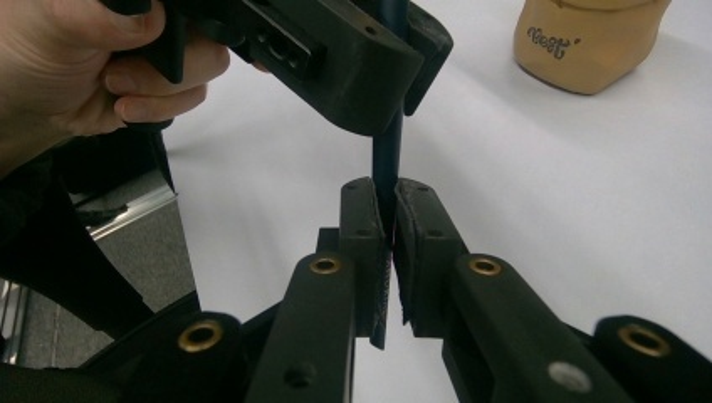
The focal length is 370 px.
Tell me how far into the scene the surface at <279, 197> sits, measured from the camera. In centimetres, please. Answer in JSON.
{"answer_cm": 24.6}
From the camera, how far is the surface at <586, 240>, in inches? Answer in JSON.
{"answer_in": 7.3}
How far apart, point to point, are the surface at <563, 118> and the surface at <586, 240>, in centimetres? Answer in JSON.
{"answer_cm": 9.3}
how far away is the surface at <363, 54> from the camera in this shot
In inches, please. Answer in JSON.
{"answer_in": 2.9}
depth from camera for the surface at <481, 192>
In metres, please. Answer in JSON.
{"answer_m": 0.215}
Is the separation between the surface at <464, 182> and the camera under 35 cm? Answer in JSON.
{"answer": true}
